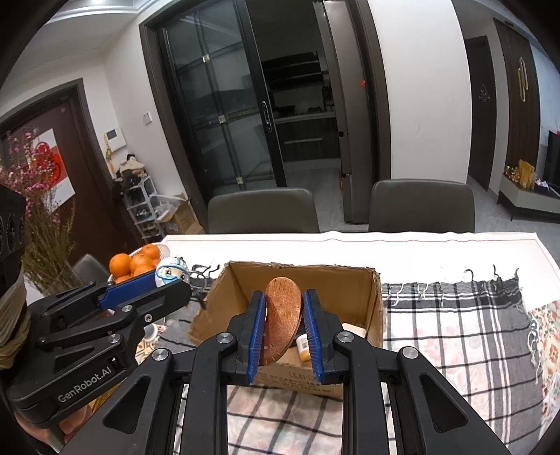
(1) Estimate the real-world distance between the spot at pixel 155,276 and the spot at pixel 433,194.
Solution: They're about 0.683 metres apart.
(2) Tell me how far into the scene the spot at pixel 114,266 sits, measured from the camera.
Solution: Close to 0.490 metres.
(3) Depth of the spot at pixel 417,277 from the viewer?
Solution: I'd estimate 0.406 metres.
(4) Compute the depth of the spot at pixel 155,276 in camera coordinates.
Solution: Around 0.131 metres.
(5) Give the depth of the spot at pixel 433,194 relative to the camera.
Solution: Roughly 0.519 metres.
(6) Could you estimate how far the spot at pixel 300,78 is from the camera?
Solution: 2.575 metres from the camera.
